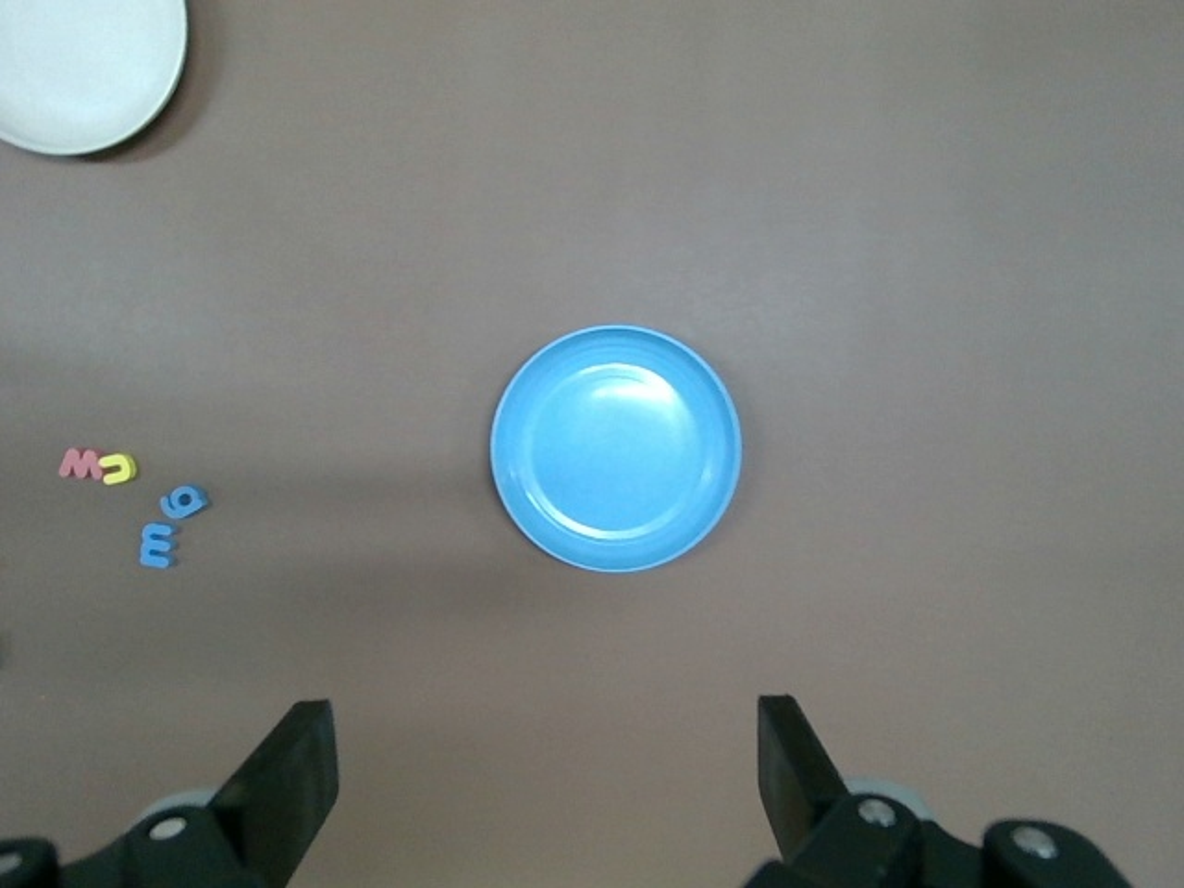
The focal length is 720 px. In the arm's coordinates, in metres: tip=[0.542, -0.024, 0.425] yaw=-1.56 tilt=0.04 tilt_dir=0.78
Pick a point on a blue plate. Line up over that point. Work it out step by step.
Blue plate: pixel (618, 450)
Where the gripper would land: (590, 473)
Error right in the picture ≈ 0.023 m
Error up in the picture ≈ 0.018 m
Picture right, in the arm's axes = (cos(yaw), sin(yaw)) = (cos(-1.56), sin(-1.56)) = (0.011, -1.000)
Picture up, in the arm's axes = (-sin(yaw), cos(yaw)) = (1.000, 0.011)
Move = error right × picture right + error up × picture up = 0.023 × (0.011, -1.000) + 0.018 × (1.000, 0.011) = (0.018, -0.023) m
Target = tip + move = (0.542, -0.024) + (0.018, -0.023) = (0.560, -0.047) m
Length of the move = √(0.018² + (-0.023)²) = 0.029 m
Lined up before moving (within 0.02 m)? 0.029 ≥ 0.02, so no
